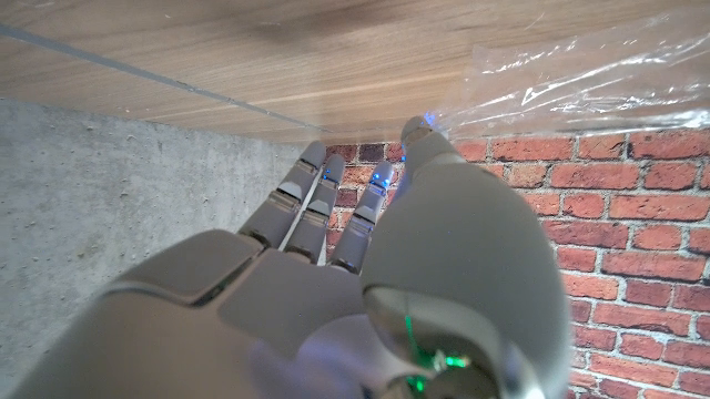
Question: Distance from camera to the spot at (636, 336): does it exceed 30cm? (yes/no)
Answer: Yes

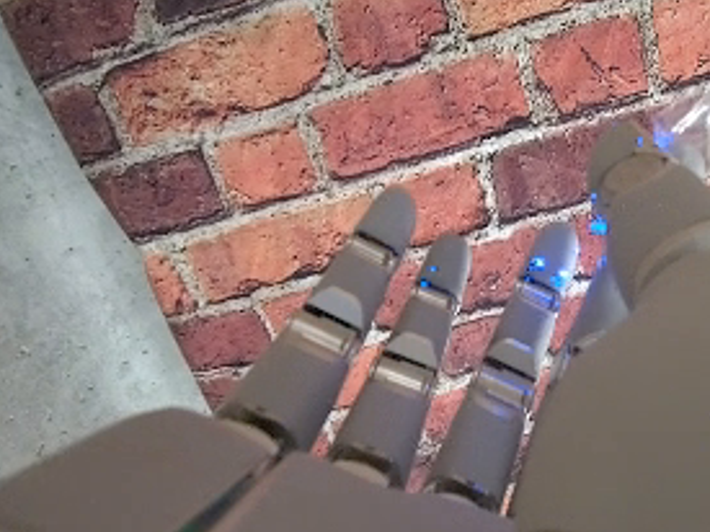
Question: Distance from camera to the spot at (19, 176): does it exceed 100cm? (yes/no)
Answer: No

